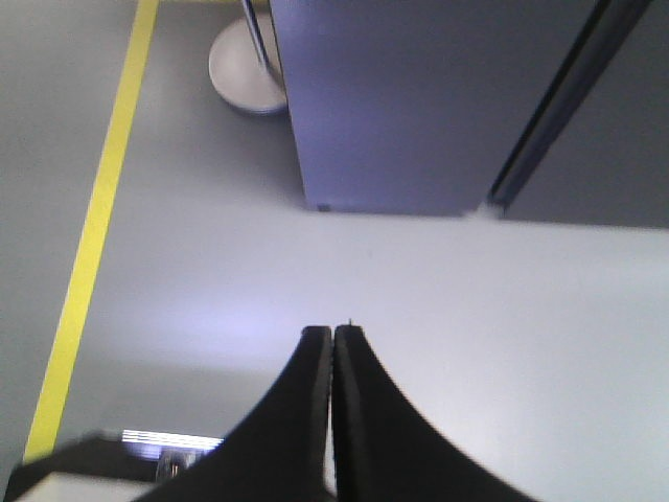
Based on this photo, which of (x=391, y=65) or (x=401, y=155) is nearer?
(x=391, y=65)

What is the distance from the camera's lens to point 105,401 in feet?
3.558

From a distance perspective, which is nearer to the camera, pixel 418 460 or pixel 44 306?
pixel 418 460

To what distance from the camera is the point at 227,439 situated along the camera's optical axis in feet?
0.240

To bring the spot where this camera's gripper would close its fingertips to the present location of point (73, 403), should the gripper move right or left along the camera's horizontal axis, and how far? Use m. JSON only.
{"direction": "left", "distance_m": 0.592}

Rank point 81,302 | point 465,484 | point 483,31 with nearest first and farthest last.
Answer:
point 465,484 < point 483,31 < point 81,302

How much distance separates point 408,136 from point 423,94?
155 millimetres

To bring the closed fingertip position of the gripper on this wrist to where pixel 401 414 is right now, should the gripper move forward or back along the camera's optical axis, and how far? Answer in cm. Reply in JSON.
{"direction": "back", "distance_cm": 4.0}

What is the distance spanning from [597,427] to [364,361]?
1.158 metres

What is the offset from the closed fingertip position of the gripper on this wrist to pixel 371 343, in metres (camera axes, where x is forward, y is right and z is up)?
(0.849, 0.069, -0.173)

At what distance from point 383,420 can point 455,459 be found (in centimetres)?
1.3

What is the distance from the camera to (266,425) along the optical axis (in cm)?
7.6

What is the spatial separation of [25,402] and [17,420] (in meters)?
0.075

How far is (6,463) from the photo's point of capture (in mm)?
900

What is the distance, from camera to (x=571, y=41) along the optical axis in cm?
67.6

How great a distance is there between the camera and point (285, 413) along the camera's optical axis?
0.261 feet

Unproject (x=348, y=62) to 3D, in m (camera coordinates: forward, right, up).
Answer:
(0.760, 0.021, 0.255)

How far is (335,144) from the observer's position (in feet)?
3.390

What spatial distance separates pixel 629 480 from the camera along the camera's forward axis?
1072mm

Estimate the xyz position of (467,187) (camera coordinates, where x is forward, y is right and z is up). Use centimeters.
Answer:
(113.5, 29.2, 10.5)

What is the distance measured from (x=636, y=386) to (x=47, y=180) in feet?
4.606

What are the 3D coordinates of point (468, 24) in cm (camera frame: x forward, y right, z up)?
(64.8, 16.7, 26.3)

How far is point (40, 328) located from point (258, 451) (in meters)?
1.228

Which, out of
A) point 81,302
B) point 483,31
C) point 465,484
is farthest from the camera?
point 81,302

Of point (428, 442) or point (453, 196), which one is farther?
point (453, 196)

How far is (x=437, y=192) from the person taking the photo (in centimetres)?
115.1

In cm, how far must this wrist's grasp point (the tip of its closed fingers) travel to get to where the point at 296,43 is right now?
66.7
